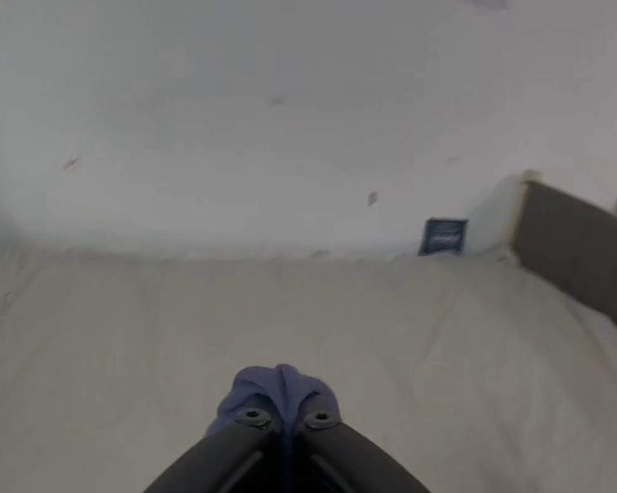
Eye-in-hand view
**depth from camera for the point at x=326, y=439**
around 8.2 centimeters

**Please report the distance between the lens and the point at x=255, y=253.**
around 114.4 centimeters

**For the point at x=32, y=437 and the point at x=171, y=174, whose distance to the camera is larger?**
the point at x=171, y=174

**camera to the point at x=473, y=321 distance pls**
around 79.6 centimeters

**How far back from the lens is the point at x=236, y=195?**
around 106.5 centimeters

**I'd like the distance from the camera to the point at x=479, y=290.**
around 95.5 centimeters

**Checking: how far is the point at x=479, y=290 from the point at x=473, y=321?**
around 19.4 centimeters

